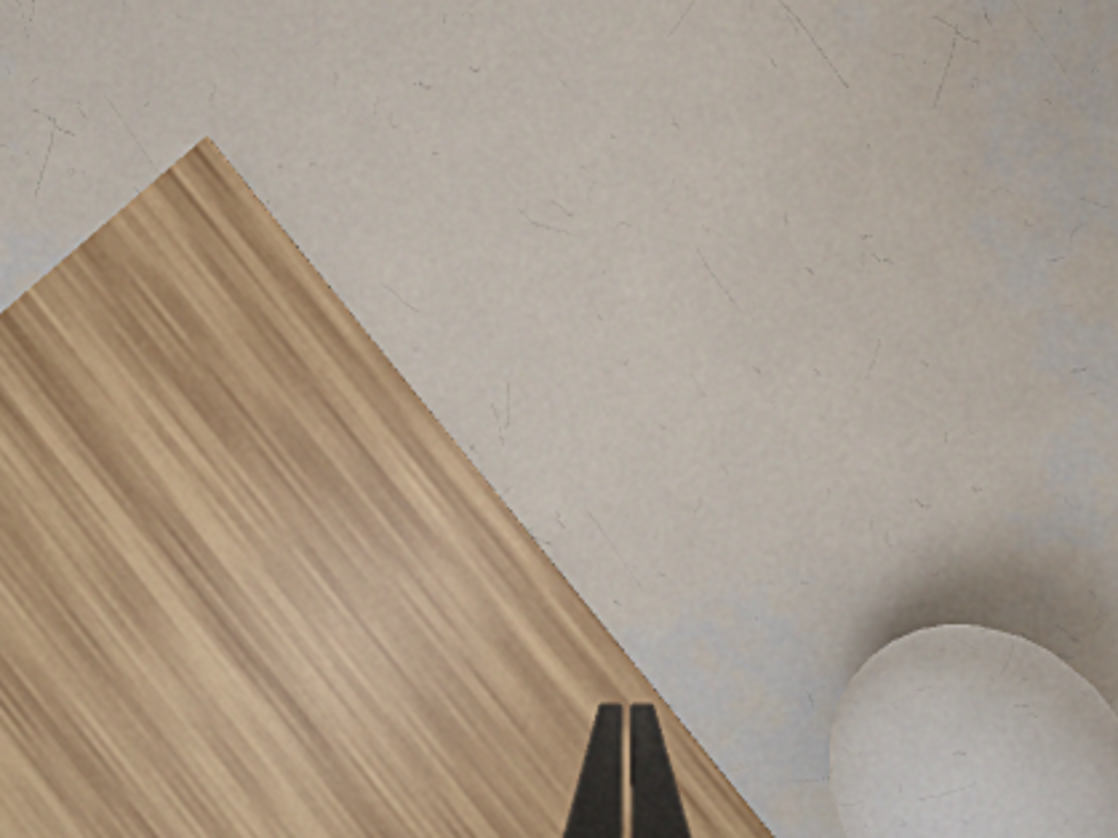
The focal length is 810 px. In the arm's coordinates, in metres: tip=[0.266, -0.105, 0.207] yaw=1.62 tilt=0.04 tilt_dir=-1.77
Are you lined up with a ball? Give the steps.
Ball: at (991, 791)
Going straight down, the gripper lands at: (645, 510)
Offset right in the image ≈ 0.068 m
Offset up in the image ≈ -0.040 m
Image right, in the arm's axes = (cos(yaw), sin(yaw)) = (cos(1.62), sin(1.62)) = (-0.049, 0.999)
Image up, in the arm's axes = (-sin(yaw), cos(yaw)) = (-0.999, -0.049)
Move = offset right · image right + offset up · image up = 0.068 · (-0.049, 0.999) + (-0.040) · (-0.999, -0.049) = (0.037, 0.070) m
Target = tip + move = (0.266, -0.105) + (0.037, 0.070) = (0.303, -0.035) m
Distance to move = √(0.037² + 0.070²) = 0.079 m
Lined up (within 0.02 m)? 0.079 ≥ 0.02, so no
